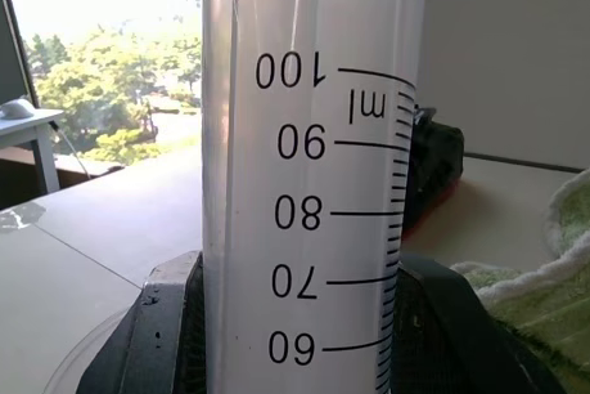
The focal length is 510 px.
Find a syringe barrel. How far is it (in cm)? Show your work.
Location: (298, 262)
Opposite edges: (203, 248), (399, 248)
Apparent size = 399 - 203 = 196 px
Real size ~ 3.0 cm
Depth = focal length * real size / apparent size = 510 * 3.0 / 196 = 7.8 cm
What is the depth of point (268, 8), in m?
0.068
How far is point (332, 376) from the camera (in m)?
0.074
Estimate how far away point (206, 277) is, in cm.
8.1
